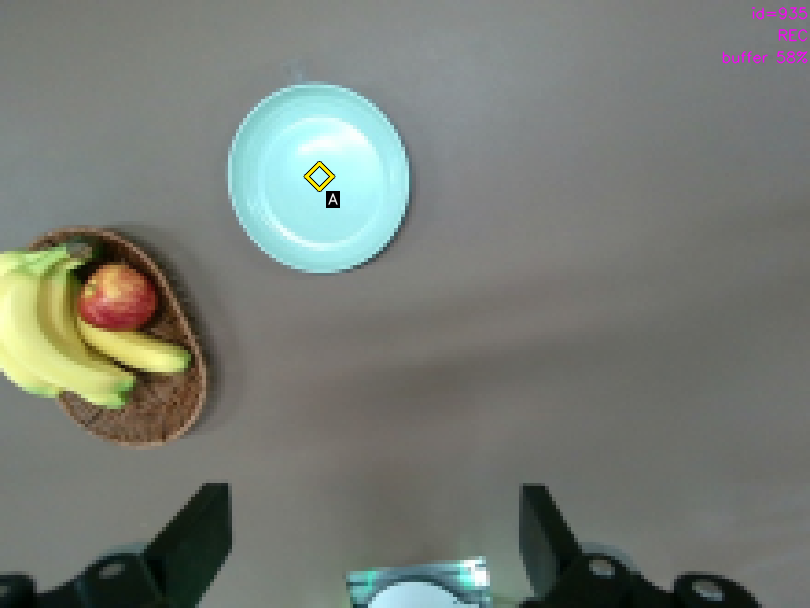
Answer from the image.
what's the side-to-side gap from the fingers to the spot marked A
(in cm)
left: 8.9 cm
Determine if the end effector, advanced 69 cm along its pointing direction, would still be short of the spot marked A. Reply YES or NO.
NO
